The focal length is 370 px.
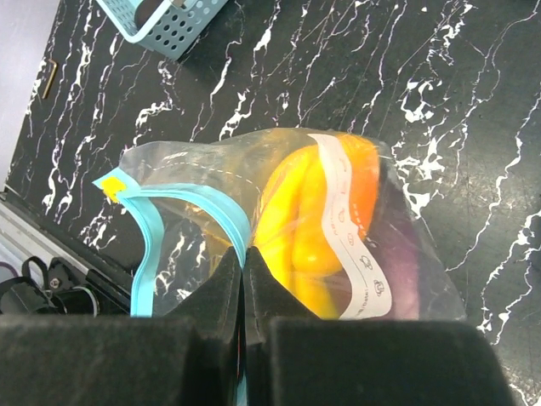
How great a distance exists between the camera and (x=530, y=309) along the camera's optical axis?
1.072ft

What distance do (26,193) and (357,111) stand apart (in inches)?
21.27

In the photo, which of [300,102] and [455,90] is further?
[300,102]

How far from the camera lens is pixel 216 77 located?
1.489 feet

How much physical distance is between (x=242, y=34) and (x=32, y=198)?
430 mm

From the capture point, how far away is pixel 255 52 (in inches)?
17.13

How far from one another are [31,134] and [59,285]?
0.844 feet

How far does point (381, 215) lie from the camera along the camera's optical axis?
370 mm

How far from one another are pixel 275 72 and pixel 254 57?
35mm

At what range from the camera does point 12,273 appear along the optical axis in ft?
1.957

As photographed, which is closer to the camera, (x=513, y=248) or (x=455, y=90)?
(x=513, y=248)

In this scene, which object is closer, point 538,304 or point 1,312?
point 538,304

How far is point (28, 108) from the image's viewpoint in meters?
0.593

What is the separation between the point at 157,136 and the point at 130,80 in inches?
3.89

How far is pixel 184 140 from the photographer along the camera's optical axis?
18.43 inches

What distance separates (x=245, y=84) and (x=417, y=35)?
18.8 cm

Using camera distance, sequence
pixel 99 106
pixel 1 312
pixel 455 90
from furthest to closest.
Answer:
pixel 99 106 > pixel 1 312 > pixel 455 90

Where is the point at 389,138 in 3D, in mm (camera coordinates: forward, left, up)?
(375, -117, 64)

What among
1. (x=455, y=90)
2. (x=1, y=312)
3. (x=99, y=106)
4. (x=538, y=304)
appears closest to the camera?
(x=538, y=304)

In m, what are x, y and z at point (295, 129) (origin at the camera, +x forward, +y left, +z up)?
(0.400, -0.026, 0.079)

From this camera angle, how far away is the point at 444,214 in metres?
0.354

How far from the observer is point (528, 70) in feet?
1.097

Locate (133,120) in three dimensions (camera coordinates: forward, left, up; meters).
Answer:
(0.503, 0.192, 0.115)
